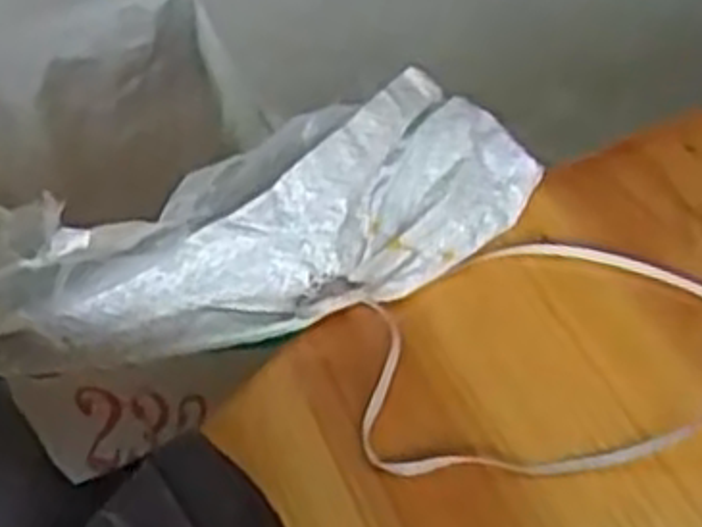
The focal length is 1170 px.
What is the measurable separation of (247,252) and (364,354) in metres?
0.054

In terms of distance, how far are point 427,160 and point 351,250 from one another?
0.171 ft

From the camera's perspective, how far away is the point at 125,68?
652 mm

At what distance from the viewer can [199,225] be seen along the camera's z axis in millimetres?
401

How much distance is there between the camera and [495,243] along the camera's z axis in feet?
1.488

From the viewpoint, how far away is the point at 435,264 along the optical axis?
43.6 centimetres

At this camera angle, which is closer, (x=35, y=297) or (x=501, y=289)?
(x=35, y=297)

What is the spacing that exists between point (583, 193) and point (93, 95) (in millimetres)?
312

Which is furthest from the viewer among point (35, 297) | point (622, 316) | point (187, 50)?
point (187, 50)

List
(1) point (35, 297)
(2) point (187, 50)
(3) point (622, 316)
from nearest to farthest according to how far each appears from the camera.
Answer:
(1) point (35, 297) → (3) point (622, 316) → (2) point (187, 50)

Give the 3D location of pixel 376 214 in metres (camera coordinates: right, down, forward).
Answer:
(0.009, -0.017, 0.428)

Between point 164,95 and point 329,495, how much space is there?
0.385 metres

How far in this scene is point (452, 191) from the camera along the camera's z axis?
1.466 feet

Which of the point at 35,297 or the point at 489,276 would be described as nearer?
the point at 35,297

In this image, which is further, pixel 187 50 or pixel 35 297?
pixel 187 50

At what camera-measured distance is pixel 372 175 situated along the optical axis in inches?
16.80

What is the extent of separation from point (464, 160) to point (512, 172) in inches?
0.94

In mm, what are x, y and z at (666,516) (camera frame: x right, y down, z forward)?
(97, 78, 367)

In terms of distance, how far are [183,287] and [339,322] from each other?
0.190 feet

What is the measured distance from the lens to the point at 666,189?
0.488 m

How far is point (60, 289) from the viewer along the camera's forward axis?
1.237ft

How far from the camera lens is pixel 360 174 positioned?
42.2 centimetres

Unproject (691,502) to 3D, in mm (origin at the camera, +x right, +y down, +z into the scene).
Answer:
(105, 75, 372)
